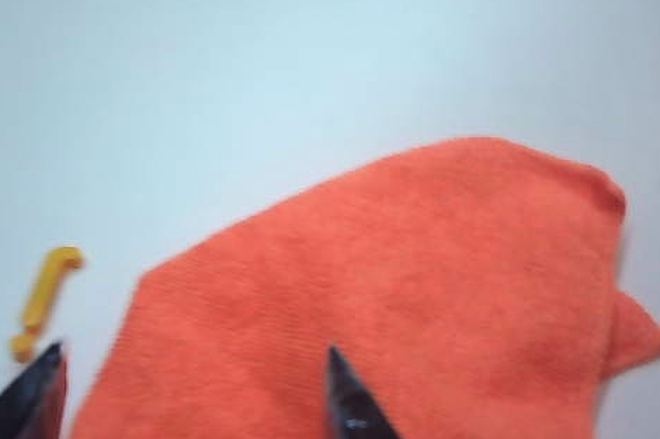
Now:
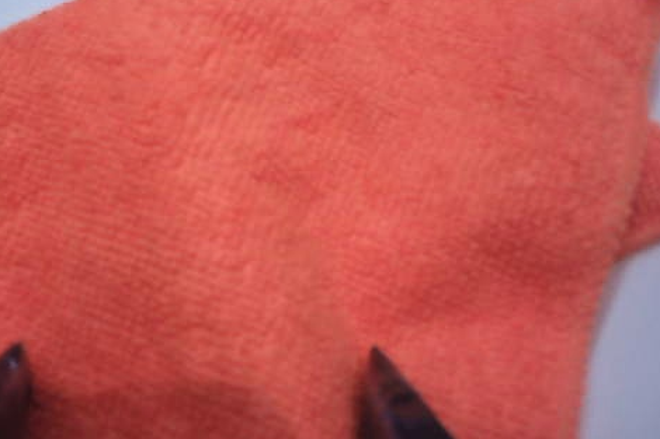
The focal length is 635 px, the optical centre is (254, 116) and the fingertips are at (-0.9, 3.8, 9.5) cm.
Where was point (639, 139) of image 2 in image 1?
[611, 299]
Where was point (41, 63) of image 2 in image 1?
[255, 243]
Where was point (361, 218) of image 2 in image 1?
[456, 335]
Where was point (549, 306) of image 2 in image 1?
[567, 396]
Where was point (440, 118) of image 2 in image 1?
[494, 280]
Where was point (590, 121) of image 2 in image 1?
[582, 287]
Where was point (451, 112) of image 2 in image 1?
[501, 277]
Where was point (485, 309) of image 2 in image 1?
[532, 395]
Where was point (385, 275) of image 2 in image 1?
[474, 370]
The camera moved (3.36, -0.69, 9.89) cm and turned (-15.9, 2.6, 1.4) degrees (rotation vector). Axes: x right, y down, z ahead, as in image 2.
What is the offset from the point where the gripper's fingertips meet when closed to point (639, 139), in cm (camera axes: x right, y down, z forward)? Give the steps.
Same point in image 1: (611, 299)
Lens distortion: small
With the camera's turn undone = (611, 299) rotated by (15.9, -2.6, -1.4) degrees = (564, 108)
Parallax in x = 564 - 639 = -75 px
Pixels from centre = 564 - 254 = 310 px
Depth = (focal length × move right - pixels from centre × move ahead) / parallax = (635 × 3.36 - 310 × 9.89) / (-75) = (2133.6 - 3065.9) / (-75) = -932.3 / (-75) = 12.4 cm
Right of the camera = (x - centre x) × depth / focal length = (639 - 254) × 12.4 / 635 = 7.5 cm
Down from the camera = (y - centre y) × depth / focal length = (139 - 116) × 12.4 / 635 = 0.4 cm
Offset = (right, down, depth) - fingertips = (7.5, 0.4, 12.4) - (-0.9, 3.8, 9.5) = (8.4, -3.4, 2.9) cm
Is that point where the fingertips would close? no
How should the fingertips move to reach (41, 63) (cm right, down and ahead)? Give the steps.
Same point in image 1: (255, 243)
Lens distortion: small
With the camera's turn undone = (255, 243) rotated by (15.9, -2.6, -1.4) degrees = (227, 65)
Parallax in x = 227 - 41 = 186 px
Pixels from centre = 227 - 254 = -27 px
Depth = (focal length × move right - pixels from centre × move ahead) / parallax = (635 × 3.36 - (-27) × 9.89) / 186 = (2133.6 - (-267.03)) / 186 = 2400.63 / 186 = 12.9 cm
Right of the camera = (x - centre x) × depth / focal length = (41 - 254) × 12.9 / 635 = -4.3 cm
Down from the camera = (y - centre y) × depth / focal length = (63 - 116) × 12.9 / 635 = -1.1 cm
Offset = (right, down, depth) - fingertips = (-4.3, -1.1, 12.9) - (-0.9, 3.8, 9.5) = (-3.4, -4.9, 3.4) cm
Is that point where the fingertips would close? no
